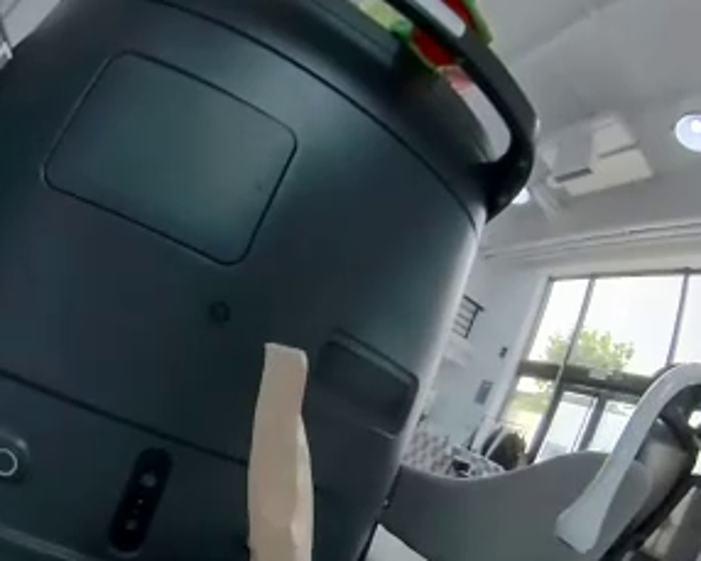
Input: Please report the distance between the lens and point (128,290). Use a full sentence.
Output: Point (128,290) is at a depth of 22.6 cm.
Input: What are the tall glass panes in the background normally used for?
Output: Letting in daylight
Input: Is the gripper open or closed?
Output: Can't tell from this view
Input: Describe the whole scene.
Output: A large, dark, smooth-sided object with a black handle near its top fills the left side of the tilted view, and a beige strip stands in front of it. Something red and green shows at the top, and a grey shape with a white curved piece is at the lower right. Behind them is a bright room with a white ceiling and tall windows, with a tree visible outside.
